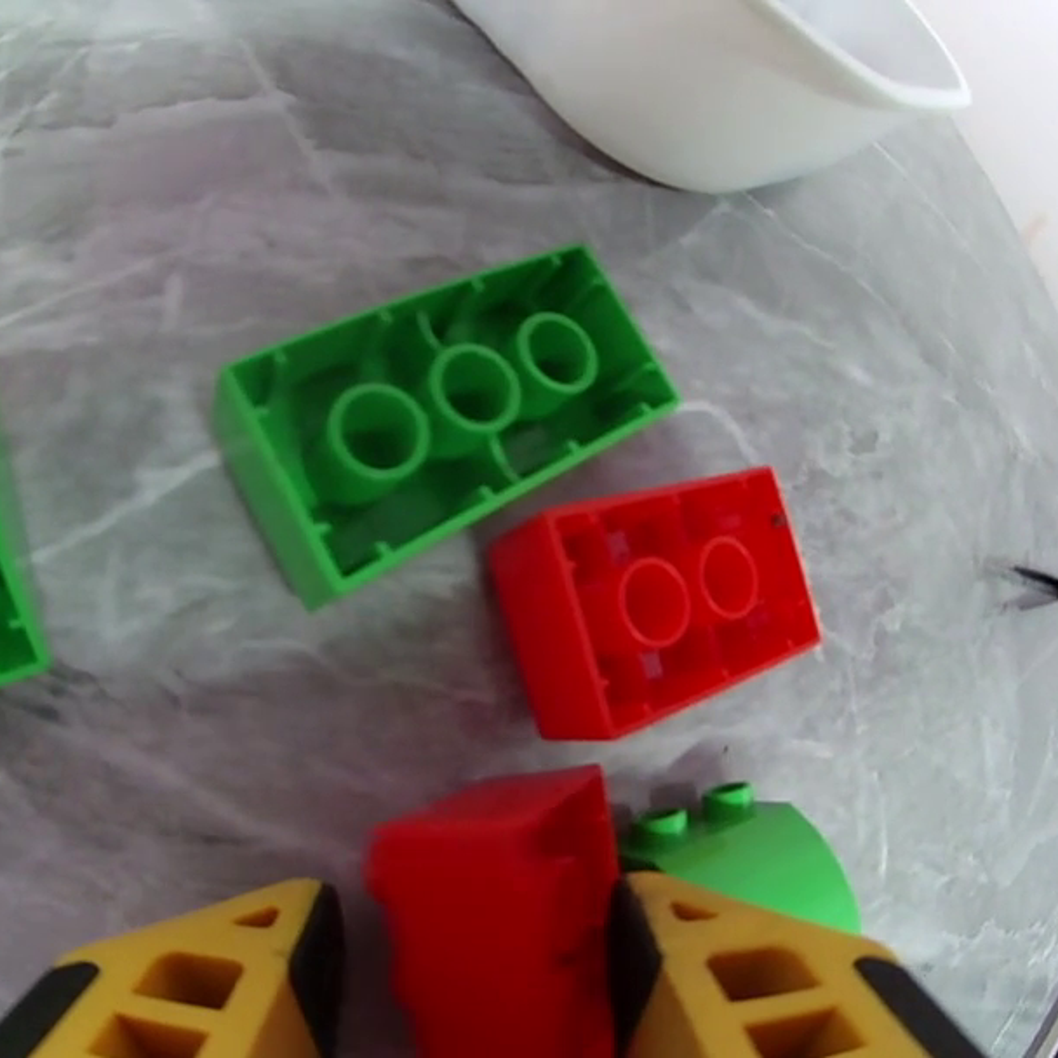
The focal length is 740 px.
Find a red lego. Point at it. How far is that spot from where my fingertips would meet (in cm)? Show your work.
Where the fingertips would meet: pixel (497, 903), depth ≈ 9.0 cm
Red lego: pixel (651, 601), depth ≈ 10.6 cm
Ahead = object depth - fingertip depth = 10.6 - 9.0 = 1.6 cm
Right of the fingertips ≈ 2.3 cm
Down from the fingertips ≈ -4.0 cm
Total distance = sqrt(ahead^2 + right^2 + down^2) = sqrt(1.6^2 + 2.3^2 + (-4.0)^2) = 4.9 cm
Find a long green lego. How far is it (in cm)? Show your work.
Location: (395, 423)
Edges: (384, 307), (494, 509)
Span in the image = sqrt((494 - 384)^2 + (509 - 307)^2) = 230 px
Actual span ≈ 3.1 cm
Depth = focal length * actual span / span in the image = 740 * 3.1 / 230 = 10.0 cm
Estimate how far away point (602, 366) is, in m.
0.115
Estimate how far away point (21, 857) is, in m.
0.078
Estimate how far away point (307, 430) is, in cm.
9.3
